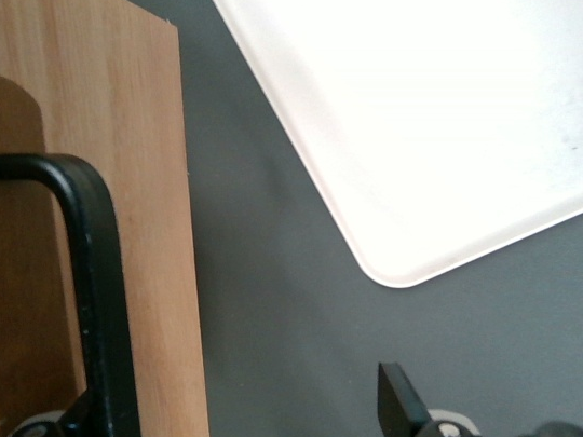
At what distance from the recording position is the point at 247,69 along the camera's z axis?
1.215 feet

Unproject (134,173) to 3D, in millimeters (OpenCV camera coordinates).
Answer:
(-69, -20, 180)

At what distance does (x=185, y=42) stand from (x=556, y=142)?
1.052 ft

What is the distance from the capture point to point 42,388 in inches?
4.99

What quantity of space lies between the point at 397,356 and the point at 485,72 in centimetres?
24.5

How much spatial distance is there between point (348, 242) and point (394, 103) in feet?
0.397

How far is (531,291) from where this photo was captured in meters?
0.332

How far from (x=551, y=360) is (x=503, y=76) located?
0.744 feet

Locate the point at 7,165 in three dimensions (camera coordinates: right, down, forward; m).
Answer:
(-0.078, -0.015, 0.111)

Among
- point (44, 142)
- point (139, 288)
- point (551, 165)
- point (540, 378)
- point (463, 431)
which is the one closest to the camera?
point (463, 431)

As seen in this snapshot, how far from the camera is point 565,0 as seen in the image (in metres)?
0.295

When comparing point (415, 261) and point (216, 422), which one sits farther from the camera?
point (216, 422)

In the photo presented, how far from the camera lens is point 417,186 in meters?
0.342

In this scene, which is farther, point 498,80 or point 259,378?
point 259,378

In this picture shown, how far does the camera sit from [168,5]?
15.06 inches

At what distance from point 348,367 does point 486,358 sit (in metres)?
0.119

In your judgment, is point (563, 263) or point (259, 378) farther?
point (259, 378)

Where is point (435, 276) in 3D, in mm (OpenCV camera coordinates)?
(120, 49, 351)

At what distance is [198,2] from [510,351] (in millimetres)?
403

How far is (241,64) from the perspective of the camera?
1.218 feet

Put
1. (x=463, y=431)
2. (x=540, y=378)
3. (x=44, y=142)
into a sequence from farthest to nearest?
(x=540, y=378) → (x=44, y=142) → (x=463, y=431)

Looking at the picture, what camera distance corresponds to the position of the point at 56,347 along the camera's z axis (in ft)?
0.436

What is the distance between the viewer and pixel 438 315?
0.356 metres
